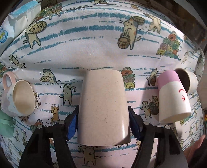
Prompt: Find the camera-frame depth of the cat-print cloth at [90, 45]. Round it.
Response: 10 centimetres

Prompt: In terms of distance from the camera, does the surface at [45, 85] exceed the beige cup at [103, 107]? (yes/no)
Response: yes

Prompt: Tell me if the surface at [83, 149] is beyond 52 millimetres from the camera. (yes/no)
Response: yes

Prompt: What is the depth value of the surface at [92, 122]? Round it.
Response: 8 centimetres

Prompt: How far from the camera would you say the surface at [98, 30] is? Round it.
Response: 8 centimetres

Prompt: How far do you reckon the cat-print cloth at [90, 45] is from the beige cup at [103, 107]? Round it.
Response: 8 centimetres

